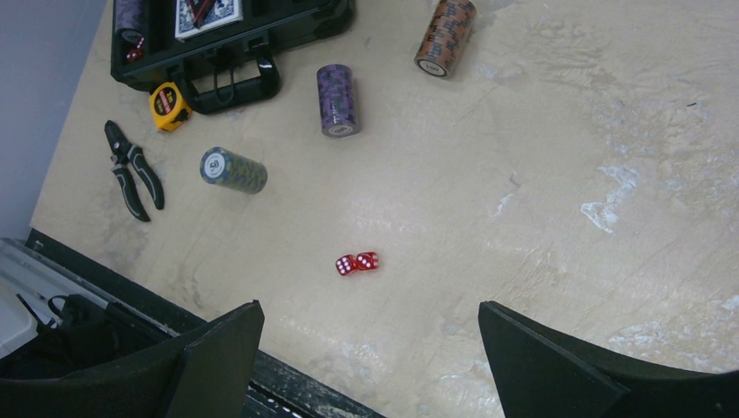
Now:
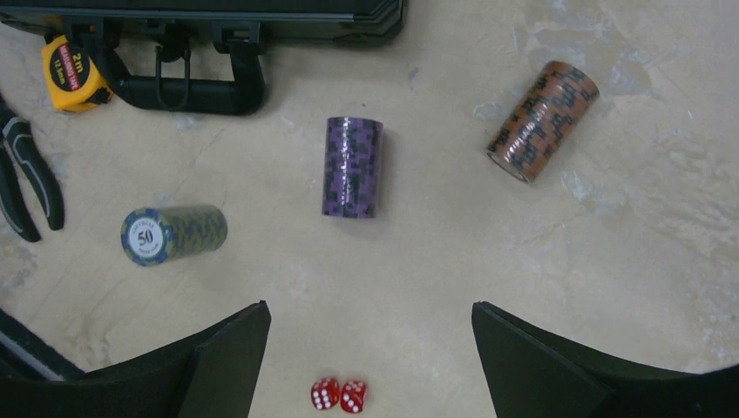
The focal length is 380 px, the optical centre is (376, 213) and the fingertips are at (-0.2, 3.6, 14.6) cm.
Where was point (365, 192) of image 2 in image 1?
[345, 107]
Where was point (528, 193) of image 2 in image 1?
[456, 86]
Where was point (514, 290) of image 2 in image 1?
[464, 152]
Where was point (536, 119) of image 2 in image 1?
[436, 29]
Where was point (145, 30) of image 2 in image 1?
[206, 56]
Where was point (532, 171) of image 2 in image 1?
[444, 60]
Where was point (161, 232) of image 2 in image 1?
[223, 158]
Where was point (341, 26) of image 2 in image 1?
[313, 18]
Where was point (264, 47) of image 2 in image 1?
[275, 51]
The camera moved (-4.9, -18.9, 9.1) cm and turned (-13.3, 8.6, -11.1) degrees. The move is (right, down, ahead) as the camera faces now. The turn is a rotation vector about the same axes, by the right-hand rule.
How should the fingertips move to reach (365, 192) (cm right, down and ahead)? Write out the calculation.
Match in image 1: (345, 107)
Lens distortion: small
With the camera's turn undone = (345, 107) rotated by (13.3, -8.6, 11.1) degrees = (313, -10)
Parallax in y = -10 - 192 = -202 px
Pixels from centre = -10 - 213 = -223 px
Depth = (focal length * move down - pixels from centre * move ahead) / parallax = (380 * (-18.9) - (-223) * 9.1) / (-202) = (-7182 - (-2029.3)) / (-202) = -5152.7 / (-202) = 25.5 cm
Right of the camera = (x - centre x) * depth / focal length = (365 - 376) * 25.5 / 380 = -0.7 cm
Down from the camera = (y - centre y) * depth / focal length = (192 - 213) * 25.5 / 380 = -1.4 cm
Offset = (right, down, depth) - fingertips = (-0.7, -1.4, 25.5) - (-0.2, 3.6, 14.6) = (-0.5, -5.0, 10.9) cm
Between the fingers? no
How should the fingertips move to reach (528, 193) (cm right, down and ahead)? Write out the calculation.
Match in image 1: (456, 86)
Lens distortion: small
With the camera's turn undone = (456, 86) rotated by (13.3, -8.6, 11.1) degrees = (437, -2)
Parallax in y = -2 - 193 = -195 px
Pixels from centre = -2 - 213 = -215 px
Depth = (focal length * move down - pixels from centre * move ahead) / parallax = (380 * (-18.9) - (-215) * 9.1) / (-195) = (-7182 - (-1956.5)) / (-195) = -5225.5 / (-195) = 26.8 cm
Right of the camera = (x - centre x) * depth / focal length = (528 - 376) * 26.8 / 380 = 10.7 cm
Down from the camera = (y - centre y) * depth / focal length = (193 - 213) * 26.8 / 380 = -1.4 cm
Offset = (right, down, depth) - fingertips = (10.7, -1.4, 26.8) - (-0.2, 3.6, 14.6) = (10.9, -5.0, 12.2) cm
Between the fingers? no
